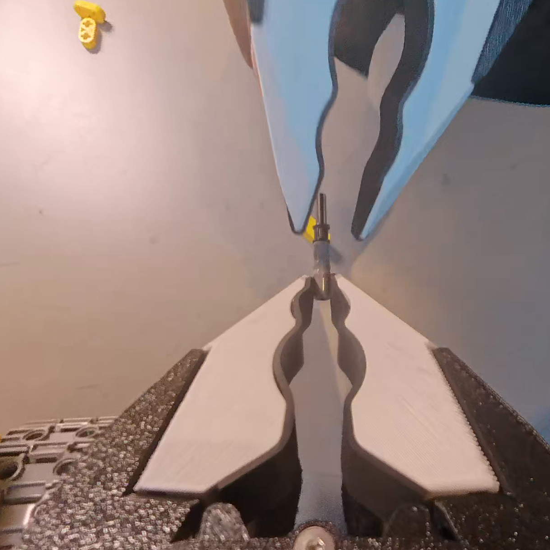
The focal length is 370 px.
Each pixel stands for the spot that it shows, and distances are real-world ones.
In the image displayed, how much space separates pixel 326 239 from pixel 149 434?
106mm

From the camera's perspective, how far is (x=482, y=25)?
0.368 ft

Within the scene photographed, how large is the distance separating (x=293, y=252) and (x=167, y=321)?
0.07 metres

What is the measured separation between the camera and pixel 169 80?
22.3cm

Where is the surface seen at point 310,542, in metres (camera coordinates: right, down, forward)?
(0.005, 0.040, 0.050)

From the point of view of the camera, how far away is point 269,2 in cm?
10.7

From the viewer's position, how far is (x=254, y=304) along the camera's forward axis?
0.18 m

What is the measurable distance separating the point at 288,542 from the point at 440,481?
0.094 ft

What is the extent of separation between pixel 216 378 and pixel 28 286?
13.9 centimetres

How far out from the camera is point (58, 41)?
0.23 m

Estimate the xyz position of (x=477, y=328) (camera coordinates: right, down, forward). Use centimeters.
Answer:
(10.5, 2.9, 17.3)

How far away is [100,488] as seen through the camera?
2.53 inches

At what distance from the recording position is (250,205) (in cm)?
19.8

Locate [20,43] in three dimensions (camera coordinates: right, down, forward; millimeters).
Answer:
(-130, -118, 230)

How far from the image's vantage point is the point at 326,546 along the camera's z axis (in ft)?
0.16

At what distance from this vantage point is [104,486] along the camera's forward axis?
64mm
